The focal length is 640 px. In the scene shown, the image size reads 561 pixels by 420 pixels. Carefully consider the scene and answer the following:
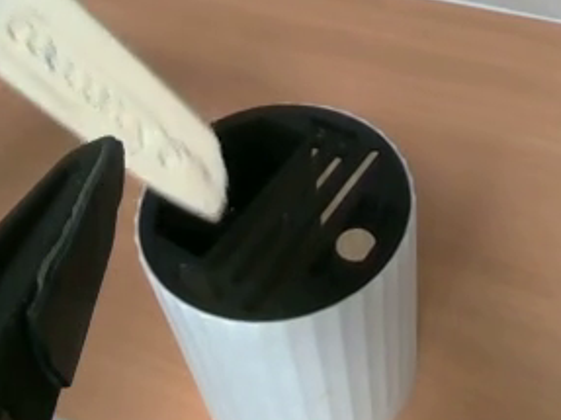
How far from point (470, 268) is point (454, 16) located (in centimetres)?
35.1

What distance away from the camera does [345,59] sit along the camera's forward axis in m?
0.705

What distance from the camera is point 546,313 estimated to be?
0.475 meters

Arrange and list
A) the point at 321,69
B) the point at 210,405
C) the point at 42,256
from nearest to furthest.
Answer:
1. the point at 42,256
2. the point at 210,405
3. the point at 321,69

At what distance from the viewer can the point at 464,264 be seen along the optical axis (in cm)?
51.3

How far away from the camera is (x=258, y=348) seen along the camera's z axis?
303mm

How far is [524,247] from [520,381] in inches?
4.63

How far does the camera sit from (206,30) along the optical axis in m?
0.786

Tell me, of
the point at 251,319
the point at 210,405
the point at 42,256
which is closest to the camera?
the point at 42,256

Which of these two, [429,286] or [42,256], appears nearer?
[42,256]

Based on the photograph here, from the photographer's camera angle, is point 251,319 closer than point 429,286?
Yes

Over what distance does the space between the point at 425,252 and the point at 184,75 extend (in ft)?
1.195

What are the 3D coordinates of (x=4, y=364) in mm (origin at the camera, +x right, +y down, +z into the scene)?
(-33, 19, 80)

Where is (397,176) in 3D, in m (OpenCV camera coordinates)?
(0.061, -0.018, 0.328)

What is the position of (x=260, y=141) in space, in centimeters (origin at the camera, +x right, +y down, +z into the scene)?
(-1.1, -4.0, 36.8)

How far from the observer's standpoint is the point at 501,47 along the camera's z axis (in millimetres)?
671

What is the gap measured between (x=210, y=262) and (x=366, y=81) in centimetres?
41.8

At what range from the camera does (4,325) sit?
81 mm

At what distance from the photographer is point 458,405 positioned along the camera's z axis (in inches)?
17.52

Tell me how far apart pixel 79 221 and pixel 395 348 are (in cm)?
29.1

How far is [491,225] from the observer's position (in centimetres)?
53.1

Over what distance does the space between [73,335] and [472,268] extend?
1.484ft

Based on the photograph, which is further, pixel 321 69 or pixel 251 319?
pixel 321 69
